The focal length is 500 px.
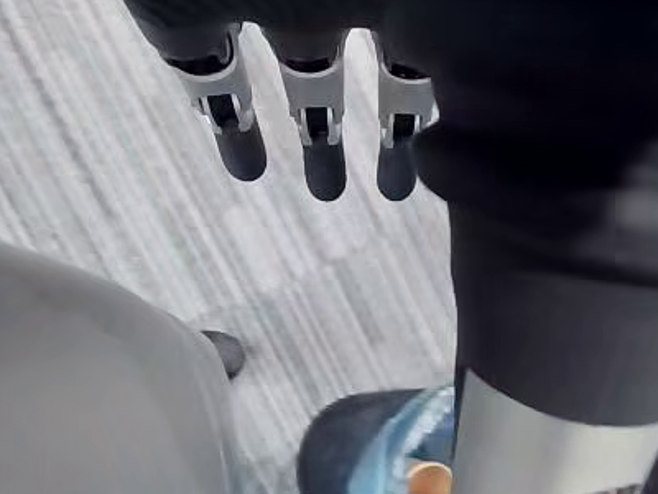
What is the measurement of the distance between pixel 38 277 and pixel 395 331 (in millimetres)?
505

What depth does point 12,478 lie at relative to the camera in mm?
156

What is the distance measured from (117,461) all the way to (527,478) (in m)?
0.170

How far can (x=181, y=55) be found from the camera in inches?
4.62

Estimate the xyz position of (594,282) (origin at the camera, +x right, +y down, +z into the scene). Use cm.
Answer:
(3.1, 0.4, 5.4)

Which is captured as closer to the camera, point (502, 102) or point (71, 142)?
point (502, 102)

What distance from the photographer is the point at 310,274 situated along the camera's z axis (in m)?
0.639

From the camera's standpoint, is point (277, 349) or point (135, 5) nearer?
point (135, 5)

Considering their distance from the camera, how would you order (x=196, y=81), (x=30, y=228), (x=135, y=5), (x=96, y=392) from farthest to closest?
(x=30, y=228)
(x=96, y=392)
(x=196, y=81)
(x=135, y=5)

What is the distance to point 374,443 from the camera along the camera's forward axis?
1.215 ft

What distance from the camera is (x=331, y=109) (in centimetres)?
15.6

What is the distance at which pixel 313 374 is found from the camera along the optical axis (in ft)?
2.026

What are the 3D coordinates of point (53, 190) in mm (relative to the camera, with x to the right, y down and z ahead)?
(-275, -56, 574)

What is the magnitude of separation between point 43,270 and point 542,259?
0.204 m

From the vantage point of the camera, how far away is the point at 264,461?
0.583 m

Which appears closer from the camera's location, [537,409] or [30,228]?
[537,409]

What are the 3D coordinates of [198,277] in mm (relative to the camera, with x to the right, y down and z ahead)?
(-144, 35, 599)

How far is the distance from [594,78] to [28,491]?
181 millimetres

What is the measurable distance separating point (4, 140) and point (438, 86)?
61.2 cm

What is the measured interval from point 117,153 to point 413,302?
391 millimetres

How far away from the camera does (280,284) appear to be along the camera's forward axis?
62.6cm

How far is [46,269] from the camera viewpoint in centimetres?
21.6

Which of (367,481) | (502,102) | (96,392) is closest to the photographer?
(502,102)
